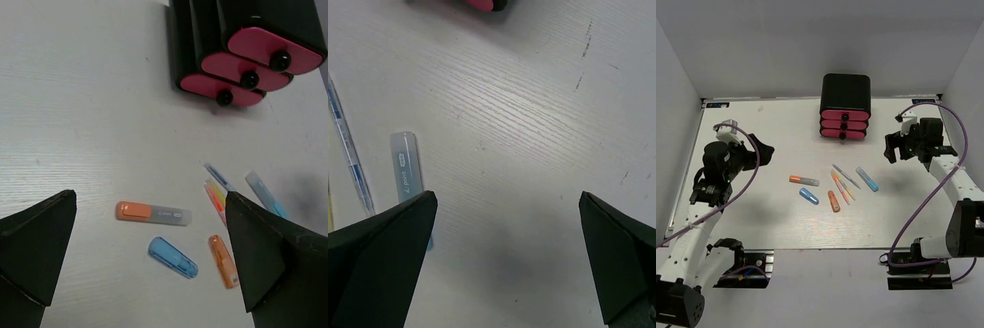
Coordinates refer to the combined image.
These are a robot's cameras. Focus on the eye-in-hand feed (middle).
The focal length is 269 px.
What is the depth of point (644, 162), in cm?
26.6
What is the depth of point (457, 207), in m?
0.268
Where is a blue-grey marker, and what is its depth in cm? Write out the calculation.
Position in the image: (406, 167)
Edge pixels: (394, 168), (418, 164)
Size in pixels = √((418 − 394)² + (168 − 164)²) = 24 px
True size ≈ 2.5 cm
Depth = focal length × true size ÷ size in pixels = 269 × 2.5 ÷ 24 = 28.0 cm
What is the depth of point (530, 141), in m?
0.266
